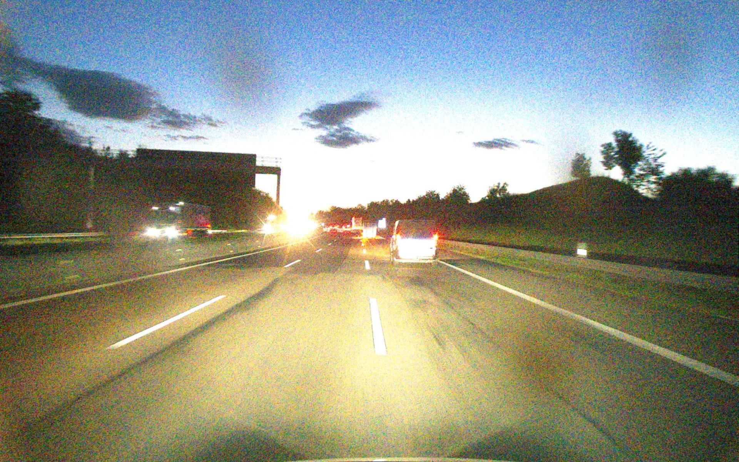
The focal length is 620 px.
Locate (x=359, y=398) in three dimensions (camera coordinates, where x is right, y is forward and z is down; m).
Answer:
(-0.15, 5.85, 1.54)

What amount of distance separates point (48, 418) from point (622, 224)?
31.3 m

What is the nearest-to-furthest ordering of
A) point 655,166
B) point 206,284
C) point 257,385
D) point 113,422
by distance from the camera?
point 113,422, point 257,385, point 206,284, point 655,166

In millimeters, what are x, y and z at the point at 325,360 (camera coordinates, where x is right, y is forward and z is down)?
(-601, 7473, 1528)

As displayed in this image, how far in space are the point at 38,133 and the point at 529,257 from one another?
2561 inches

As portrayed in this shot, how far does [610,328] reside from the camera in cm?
1035

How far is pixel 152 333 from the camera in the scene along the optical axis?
30.2 feet

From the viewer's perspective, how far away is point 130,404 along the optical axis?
543 centimetres

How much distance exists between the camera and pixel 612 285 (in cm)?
1864

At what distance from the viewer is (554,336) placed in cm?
950

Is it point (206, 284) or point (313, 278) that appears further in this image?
point (313, 278)

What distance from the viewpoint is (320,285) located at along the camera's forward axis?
17547 mm

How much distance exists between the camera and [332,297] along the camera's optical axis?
47.7ft

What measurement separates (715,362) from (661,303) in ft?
22.7

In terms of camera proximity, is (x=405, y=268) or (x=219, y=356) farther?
(x=405, y=268)

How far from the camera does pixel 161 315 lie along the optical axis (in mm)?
11118

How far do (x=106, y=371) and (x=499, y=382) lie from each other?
4.21 metres

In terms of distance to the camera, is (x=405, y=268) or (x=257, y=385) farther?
(x=405, y=268)

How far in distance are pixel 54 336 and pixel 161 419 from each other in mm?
4773

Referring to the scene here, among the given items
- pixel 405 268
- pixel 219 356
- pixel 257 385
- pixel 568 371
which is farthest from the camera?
pixel 405 268

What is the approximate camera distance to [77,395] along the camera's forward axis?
576 cm

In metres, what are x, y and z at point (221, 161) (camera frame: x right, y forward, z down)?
(-16.85, 68.18, -6.86)

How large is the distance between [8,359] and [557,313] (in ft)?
30.0
